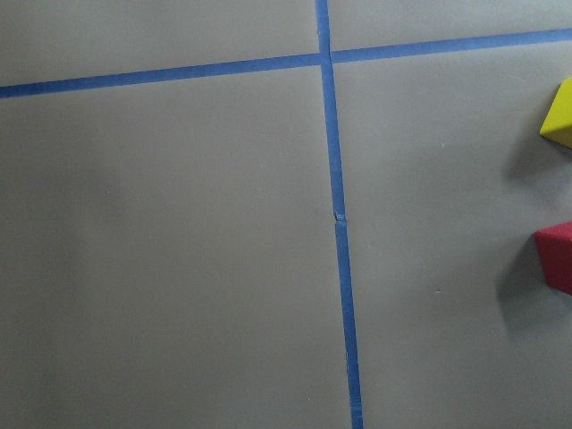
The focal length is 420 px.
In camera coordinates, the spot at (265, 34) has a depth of 344 millimetres.
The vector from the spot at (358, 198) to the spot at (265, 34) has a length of 157 millimetres.
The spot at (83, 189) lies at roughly 354 millimetres from the camera.
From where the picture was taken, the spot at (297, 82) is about 345 millimetres away.
